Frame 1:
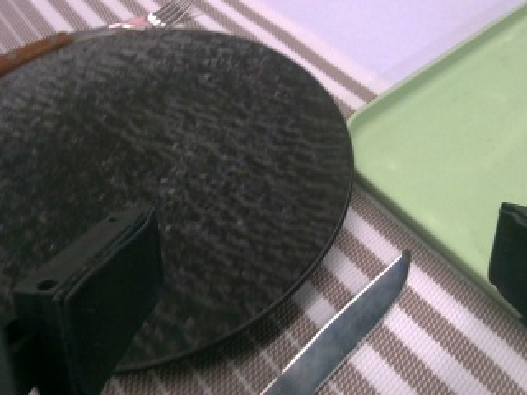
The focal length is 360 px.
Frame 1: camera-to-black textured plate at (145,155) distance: 19.9 centimetres
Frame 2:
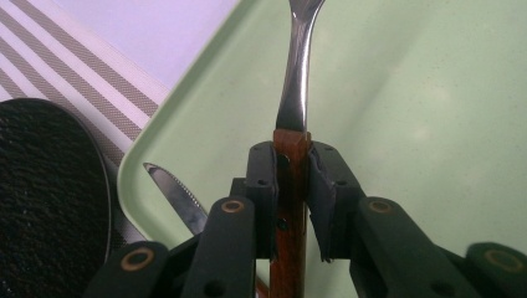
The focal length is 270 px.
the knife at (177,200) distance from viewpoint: 18.4 centimetres
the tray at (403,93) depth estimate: 16.1 centimetres
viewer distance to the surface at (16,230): 20.9 centimetres
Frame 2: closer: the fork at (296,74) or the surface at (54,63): the fork at (296,74)
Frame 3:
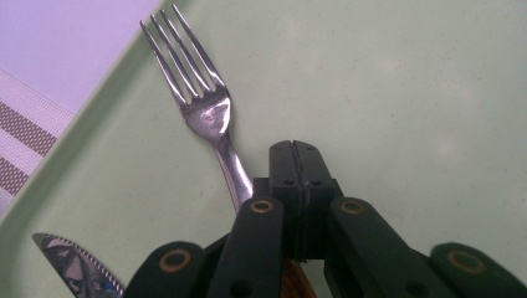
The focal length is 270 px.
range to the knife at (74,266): 11.5 centimetres
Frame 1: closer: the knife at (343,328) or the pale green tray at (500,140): the knife
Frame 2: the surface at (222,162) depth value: 18.2 centimetres
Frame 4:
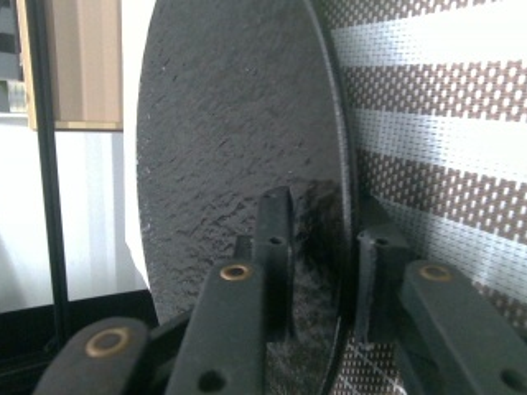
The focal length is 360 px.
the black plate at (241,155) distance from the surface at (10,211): 137.0 centimetres
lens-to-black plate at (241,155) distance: 14.0 centimetres
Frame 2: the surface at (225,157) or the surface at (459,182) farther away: the surface at (225,157)
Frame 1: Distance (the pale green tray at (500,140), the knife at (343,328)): 15.4 centimetres
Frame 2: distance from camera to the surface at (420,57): 16.2 centimetres
